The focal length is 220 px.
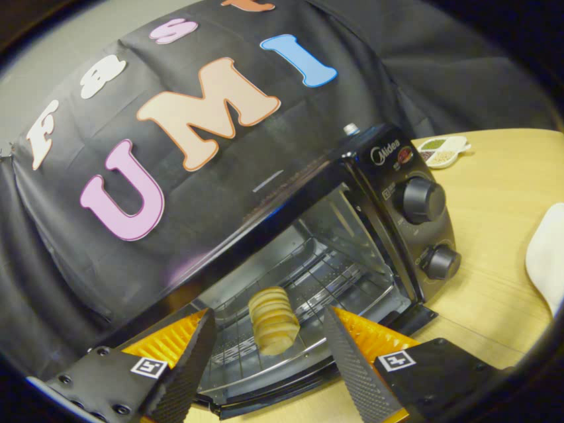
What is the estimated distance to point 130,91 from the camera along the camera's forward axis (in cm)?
47.4

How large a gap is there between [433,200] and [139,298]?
842 millimetres

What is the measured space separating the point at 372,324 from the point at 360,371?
4.6 centimetres

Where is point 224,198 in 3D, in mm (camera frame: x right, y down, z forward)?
(-162, -42, 601)

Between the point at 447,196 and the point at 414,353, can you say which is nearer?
the point at 414,353

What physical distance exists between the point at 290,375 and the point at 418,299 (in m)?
0.150

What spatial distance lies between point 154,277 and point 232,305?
45.2 centimetres

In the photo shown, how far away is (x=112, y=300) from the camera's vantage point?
1.839 feet

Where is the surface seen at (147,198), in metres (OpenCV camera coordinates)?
(-0.393, -0.051, 0.550)

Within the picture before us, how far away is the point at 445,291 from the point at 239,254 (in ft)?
0.724

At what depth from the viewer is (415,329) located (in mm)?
138

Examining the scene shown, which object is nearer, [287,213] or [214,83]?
[287,213]

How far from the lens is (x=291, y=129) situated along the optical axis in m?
0.613

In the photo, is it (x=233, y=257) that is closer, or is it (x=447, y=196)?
(x=233, y=257)

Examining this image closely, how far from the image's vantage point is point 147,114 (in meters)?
0.505

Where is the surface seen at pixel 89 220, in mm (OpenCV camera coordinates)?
(-644, 21, 516)

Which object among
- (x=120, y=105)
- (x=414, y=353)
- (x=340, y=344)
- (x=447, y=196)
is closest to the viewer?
(x=414, y=353)

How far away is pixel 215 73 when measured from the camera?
526mm

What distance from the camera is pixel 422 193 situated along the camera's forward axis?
119 mm

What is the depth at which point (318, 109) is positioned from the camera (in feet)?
2.041

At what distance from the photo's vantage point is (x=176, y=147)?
0.546 metres

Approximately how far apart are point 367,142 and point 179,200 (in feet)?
1.865

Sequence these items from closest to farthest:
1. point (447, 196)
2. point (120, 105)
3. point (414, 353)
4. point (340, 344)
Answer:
point (414, 353), point (340, 344), point (447, 196), point (120, 105)
